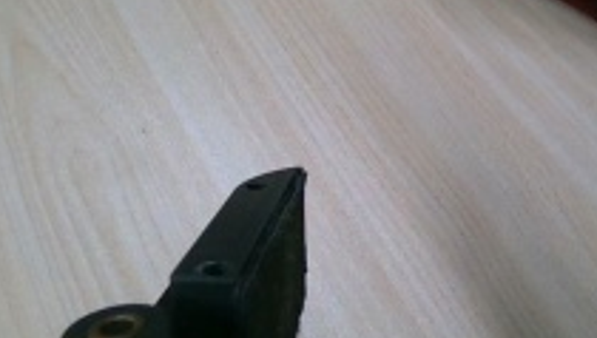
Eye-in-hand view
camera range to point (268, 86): 7.5in.
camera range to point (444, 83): 6.7in.
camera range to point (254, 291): 3.0in.
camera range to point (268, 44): 7.7in.
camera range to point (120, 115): 8.2in.
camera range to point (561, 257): 5.8in.
